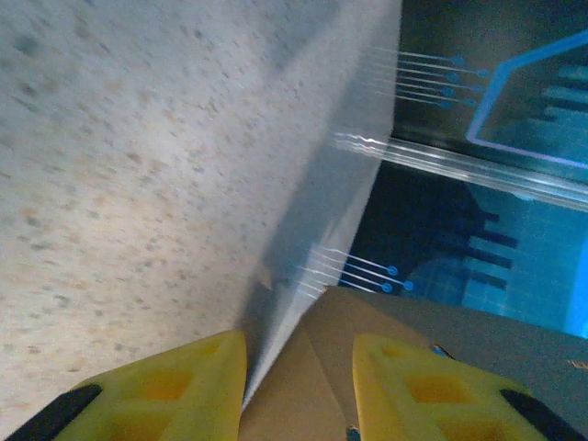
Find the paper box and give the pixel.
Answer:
(312, 390)

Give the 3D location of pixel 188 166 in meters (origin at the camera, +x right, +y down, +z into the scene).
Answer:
(-0.044, -0.022, 0.149)

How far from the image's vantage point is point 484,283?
69.2 cm

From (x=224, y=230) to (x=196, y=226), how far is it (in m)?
0.03

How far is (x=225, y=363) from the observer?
0.07 metres

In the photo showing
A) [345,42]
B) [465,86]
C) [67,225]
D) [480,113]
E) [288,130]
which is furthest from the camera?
[480,113]

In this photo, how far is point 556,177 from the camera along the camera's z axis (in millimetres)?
681

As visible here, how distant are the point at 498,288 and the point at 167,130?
28.63 inches

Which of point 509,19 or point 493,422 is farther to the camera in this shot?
point 509,19

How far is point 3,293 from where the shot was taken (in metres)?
0.09

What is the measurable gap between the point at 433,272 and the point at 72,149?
0.72 metres

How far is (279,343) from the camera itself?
395 mm

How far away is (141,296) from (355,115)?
318 mm

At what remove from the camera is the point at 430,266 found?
722 millimetres

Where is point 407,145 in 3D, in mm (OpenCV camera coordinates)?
(243, -159, 765)

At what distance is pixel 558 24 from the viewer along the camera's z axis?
40.2cm

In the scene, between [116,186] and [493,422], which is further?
[116,186]

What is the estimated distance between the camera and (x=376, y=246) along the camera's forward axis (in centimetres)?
75.7
